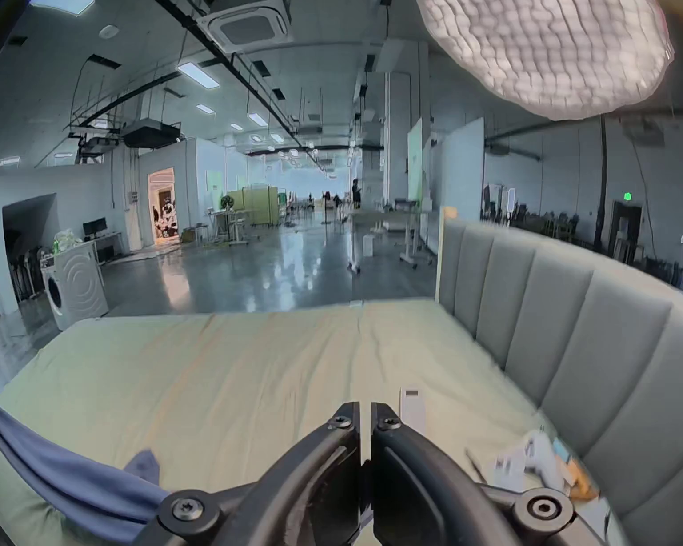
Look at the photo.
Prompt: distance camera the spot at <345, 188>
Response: about 7.23 m

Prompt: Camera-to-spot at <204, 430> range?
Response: about 0.41 m

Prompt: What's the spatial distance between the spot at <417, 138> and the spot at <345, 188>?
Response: about 3.93 m

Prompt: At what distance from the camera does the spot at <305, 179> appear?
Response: about 7.07 m

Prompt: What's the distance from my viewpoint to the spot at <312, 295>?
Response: about 2.47 m

